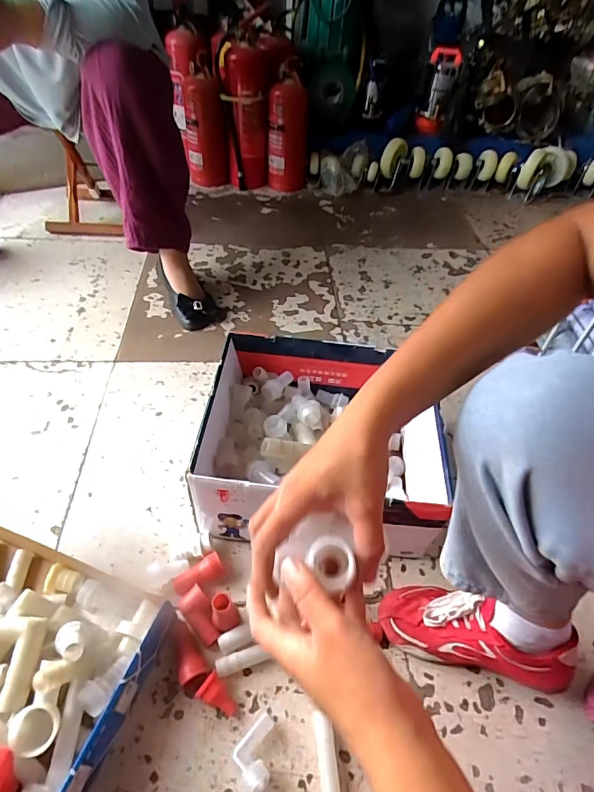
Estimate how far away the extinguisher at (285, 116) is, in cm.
150.2
